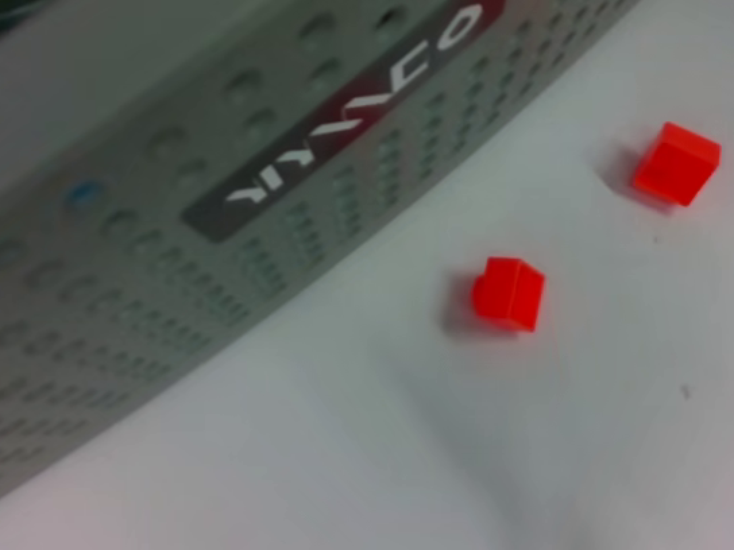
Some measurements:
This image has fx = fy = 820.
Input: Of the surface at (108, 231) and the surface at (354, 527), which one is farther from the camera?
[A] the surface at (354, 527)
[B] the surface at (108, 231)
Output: [A]
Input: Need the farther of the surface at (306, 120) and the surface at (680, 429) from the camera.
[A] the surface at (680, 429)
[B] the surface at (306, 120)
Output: [A]
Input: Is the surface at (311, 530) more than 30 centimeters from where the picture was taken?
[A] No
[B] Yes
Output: [A]
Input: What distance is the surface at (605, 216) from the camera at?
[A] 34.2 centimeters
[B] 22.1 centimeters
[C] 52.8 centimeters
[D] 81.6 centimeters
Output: [B]
